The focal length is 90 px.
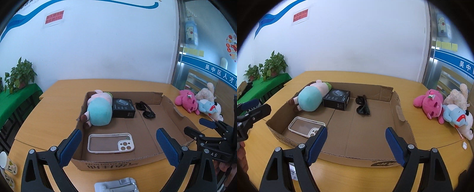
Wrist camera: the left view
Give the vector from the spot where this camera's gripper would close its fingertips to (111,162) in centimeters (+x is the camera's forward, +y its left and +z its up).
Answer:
(3.4, 1.5, -9.5)

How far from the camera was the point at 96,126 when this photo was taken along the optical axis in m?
0.357

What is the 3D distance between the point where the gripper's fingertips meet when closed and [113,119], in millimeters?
280

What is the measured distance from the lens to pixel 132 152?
269 mm

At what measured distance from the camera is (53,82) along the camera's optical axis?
33.98 inches

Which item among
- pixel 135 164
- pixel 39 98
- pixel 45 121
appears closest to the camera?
pixel 135 164

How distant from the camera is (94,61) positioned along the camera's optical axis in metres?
0.850

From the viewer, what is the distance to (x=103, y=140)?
0.992ft

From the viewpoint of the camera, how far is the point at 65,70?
83.3 centimetres

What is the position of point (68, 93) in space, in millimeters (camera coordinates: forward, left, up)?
(595, 359, 61)

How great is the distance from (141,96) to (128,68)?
54.0 cm

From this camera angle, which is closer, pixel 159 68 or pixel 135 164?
pixel 135 164

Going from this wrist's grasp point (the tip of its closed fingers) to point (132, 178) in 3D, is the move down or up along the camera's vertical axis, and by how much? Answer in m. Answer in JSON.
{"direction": "down", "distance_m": 0.180}

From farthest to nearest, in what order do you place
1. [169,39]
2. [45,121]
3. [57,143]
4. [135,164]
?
[169,39], [45,121], [57,143], [135,164]

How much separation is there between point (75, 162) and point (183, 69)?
1331mm

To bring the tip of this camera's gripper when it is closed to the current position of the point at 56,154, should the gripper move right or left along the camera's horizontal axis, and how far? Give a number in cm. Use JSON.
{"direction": "left", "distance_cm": 5.5}

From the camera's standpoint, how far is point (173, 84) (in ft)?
3.606

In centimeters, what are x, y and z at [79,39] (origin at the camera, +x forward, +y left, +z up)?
(70.6, 38.9, 62.2)

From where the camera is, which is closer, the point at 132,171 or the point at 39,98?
the point at 132,171

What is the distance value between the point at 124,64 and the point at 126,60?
50mm

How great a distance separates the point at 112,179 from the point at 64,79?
1.028 meters

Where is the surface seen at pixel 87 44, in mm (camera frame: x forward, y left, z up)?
(748, 313, 573)

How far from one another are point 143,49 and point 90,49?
21.74 inches

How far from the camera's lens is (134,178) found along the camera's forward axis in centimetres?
19.0

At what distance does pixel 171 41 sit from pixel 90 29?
3.118 feet

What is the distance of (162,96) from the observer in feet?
1.733
